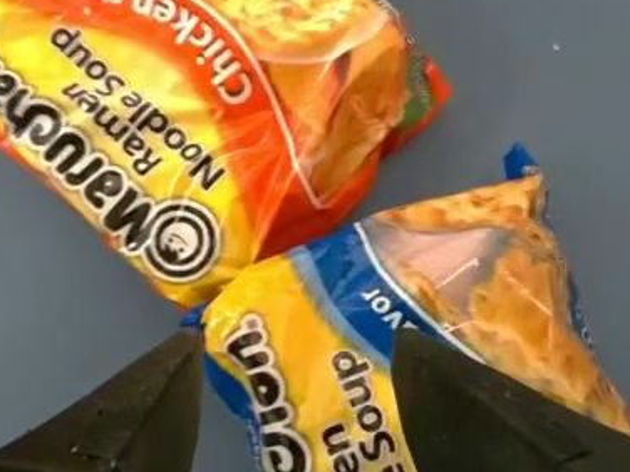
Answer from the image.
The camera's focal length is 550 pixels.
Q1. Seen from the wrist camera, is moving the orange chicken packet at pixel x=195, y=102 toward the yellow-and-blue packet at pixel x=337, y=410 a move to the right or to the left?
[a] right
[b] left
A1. [a] right

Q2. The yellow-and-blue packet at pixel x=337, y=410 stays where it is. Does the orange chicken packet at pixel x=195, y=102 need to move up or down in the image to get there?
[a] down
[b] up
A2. [a] down

